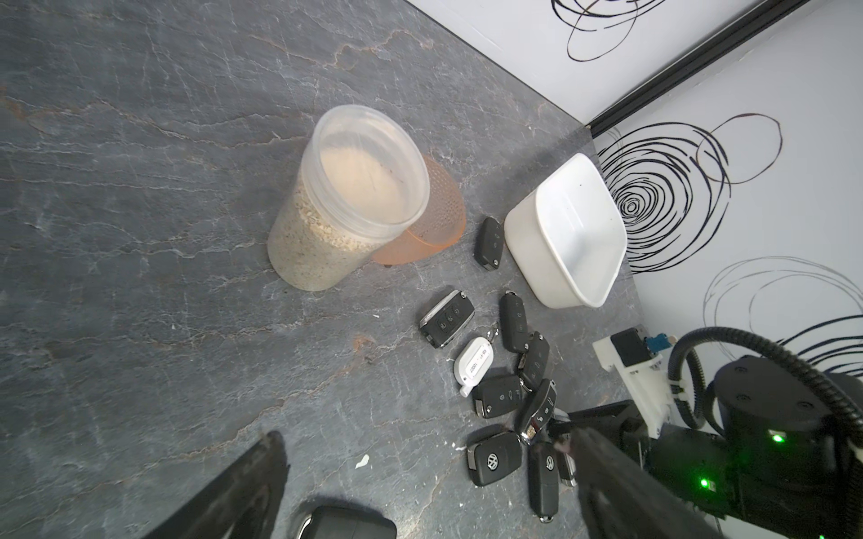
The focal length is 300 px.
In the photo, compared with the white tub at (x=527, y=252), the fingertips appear lower.
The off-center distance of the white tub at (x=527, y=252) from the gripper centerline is 13 centimetres to the right.
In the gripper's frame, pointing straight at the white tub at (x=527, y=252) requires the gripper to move down.
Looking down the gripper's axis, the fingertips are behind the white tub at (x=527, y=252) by 29 centimetres.
